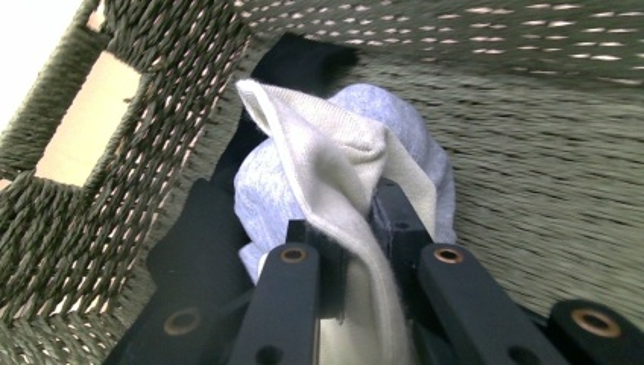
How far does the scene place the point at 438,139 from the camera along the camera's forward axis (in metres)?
0.195

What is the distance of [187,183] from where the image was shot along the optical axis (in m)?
0.256

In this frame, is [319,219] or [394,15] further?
[394,15]

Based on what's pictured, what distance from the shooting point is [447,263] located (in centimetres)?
6.7

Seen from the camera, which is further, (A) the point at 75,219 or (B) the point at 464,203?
(A) the point at 75,219

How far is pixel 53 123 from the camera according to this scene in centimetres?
17.7

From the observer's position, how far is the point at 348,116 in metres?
0.109

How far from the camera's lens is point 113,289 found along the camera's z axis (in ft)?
0.781

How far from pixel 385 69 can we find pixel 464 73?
0.050m

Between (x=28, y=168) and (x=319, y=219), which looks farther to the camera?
(x=28, y=168)

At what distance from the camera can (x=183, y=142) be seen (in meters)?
0.252

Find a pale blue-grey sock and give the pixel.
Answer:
[416,137]

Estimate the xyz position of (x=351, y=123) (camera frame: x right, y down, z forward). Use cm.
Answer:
(1.0, -1.9, 10.7)

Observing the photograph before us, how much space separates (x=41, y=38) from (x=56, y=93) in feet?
0.862

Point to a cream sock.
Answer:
[327, 143]

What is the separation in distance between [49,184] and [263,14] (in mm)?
180

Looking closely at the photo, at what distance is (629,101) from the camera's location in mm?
163

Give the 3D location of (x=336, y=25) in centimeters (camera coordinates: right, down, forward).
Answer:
(1.0, -10.6, 22.5)

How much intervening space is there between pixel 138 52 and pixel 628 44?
25.8 centimetres
